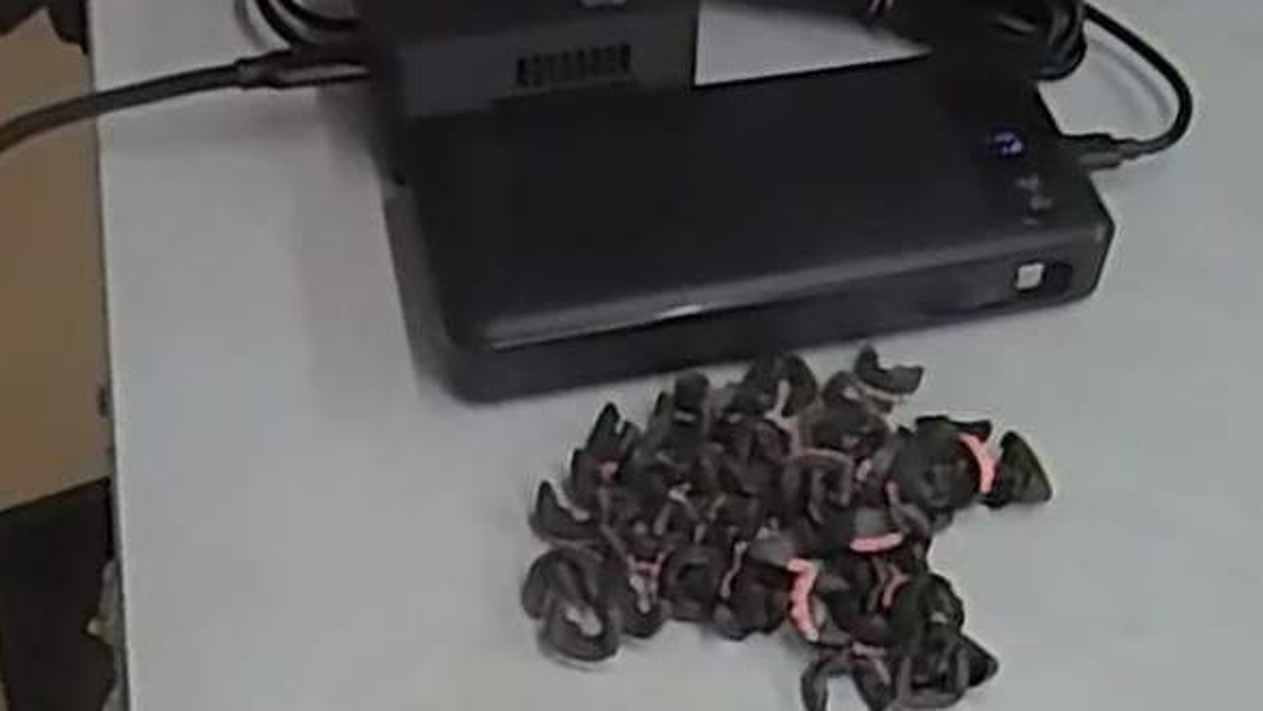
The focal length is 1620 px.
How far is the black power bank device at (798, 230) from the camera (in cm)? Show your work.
Edge pixels: (428, 300), (1095, 182)
True span ≈ 16.2 cm
Apparent span = √((1095 − 428)² + (300 − 182)²) = 677 px
Depth = focal length × true span ÷ apparent span = 1620 × 16.2 ÷ 677 = 38.8 cm
